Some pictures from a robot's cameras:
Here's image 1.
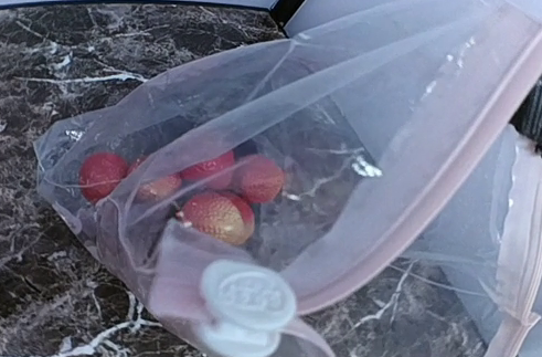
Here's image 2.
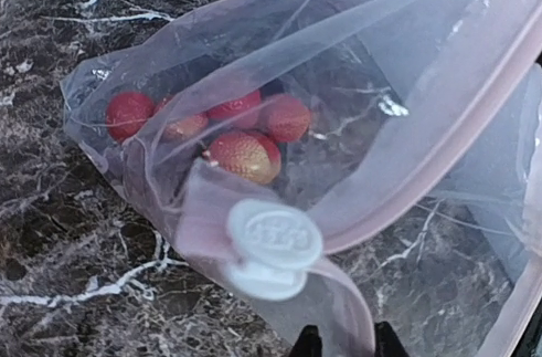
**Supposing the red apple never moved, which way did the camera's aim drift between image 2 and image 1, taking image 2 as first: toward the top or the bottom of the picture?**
the top

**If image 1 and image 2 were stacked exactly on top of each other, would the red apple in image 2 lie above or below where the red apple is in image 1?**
above

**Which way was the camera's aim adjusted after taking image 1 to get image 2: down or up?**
down

